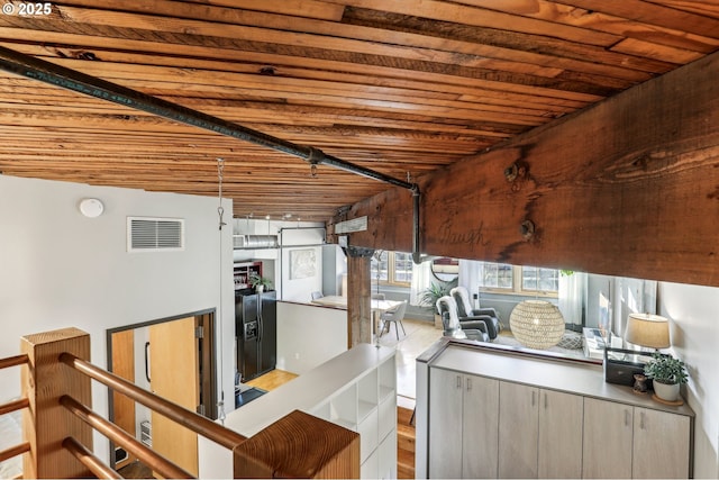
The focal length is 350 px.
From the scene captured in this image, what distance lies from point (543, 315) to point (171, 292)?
155 inches

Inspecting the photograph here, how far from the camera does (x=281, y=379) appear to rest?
6.57m

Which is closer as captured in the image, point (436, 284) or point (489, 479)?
point (489, 479)

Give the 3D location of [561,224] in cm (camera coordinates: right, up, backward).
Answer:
(63, 5, -109)

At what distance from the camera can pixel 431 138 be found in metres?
1.33

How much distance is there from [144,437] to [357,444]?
4.79 m

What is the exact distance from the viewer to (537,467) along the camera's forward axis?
3146 millimetres

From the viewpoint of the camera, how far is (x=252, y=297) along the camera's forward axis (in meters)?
6.35

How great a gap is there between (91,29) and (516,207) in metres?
1.26

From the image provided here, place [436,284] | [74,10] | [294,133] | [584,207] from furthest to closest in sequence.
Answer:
1. [436,284]
2. [294,133]
3. [584,207]
4. [74,10]

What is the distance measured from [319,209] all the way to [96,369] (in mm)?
2948

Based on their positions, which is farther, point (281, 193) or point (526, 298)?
point (526, 298)

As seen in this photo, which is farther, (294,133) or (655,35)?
(294,133)

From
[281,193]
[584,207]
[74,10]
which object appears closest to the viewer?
[74,10]

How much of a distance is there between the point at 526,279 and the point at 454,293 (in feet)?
7.82

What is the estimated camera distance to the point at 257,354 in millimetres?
6516

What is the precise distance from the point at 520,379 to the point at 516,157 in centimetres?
273

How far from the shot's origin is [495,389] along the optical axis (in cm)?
331

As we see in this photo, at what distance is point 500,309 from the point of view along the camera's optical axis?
353 inches

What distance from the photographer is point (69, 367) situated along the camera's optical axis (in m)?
1.40

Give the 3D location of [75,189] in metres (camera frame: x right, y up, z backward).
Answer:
(-2.06, 0.37, -2.55)

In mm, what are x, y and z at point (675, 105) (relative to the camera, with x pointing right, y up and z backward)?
(699, 298, -774)

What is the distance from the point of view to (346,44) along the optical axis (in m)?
0.71
